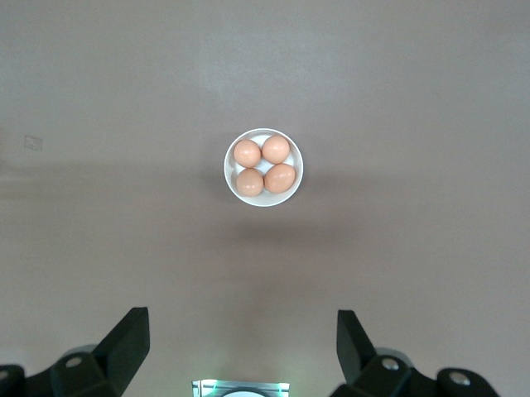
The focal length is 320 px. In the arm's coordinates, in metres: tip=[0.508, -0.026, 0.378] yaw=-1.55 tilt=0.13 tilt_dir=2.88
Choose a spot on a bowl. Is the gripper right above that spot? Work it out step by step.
Bowl: pixel (267, 198)
Spot straight below the gripper: (265, 185)
Error right in the image ≈ 0.004 m
Error up in the image ≈ -0.022 m
Image right, in the arm's axes = (cos(yaw), sin(yaw)) = (cos(-1.55), sin(-1.55)) = (0.021, -1.000)
Image up, in the arm's axes = (-sin(yaw), cos(yaw)) = (1.000, 0.021)
Move = error right × image right + error up × image up = 0.004 × (0.021, -1.000) + (-0.022) × (1.000, 0.021) = (-0.022, -0.004) m
Target = tip + move = (0.508, -0.026) + (-0.022, -0.004) = (0.486, -0.030) m
Length of the move = √((-0.022)² + (-0.004)²) = 0.022 m
Lined up (within 0.02 m)? 0.022 ≥ 0.02, so no
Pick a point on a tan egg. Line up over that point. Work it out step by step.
Tan egg: pixel (249, 184)
Spot straight below the gripper: (265, 185)
Error right in the image ≈ -0.024 m
Error up in the image ≈ 0.005 m
Image right, in the arm's axes = (cos(yaw), sin(yaw)) = (cos(-1.55), sin(-1.55)) = (0.021, -1.000)
Image up, in the arm's axes = (-sin(yaw), cos(yaw)) = (1.000, 0.021)
Move = error right × image right + error up × image up = -0.024 × (0.021, -1.000) + 0.005 × (1.000, 0.021) = (0.004, 0.024) m
Target = tip + move = (0.508, -0.026) + (0.004, 0.024) = (0.512, -0.002) m
Length of the move = √(0.004² + 0.024²) = 0.024 m
Lined up to begin with (within 0.02 m)? 0.024 ≥ 0.02, so no
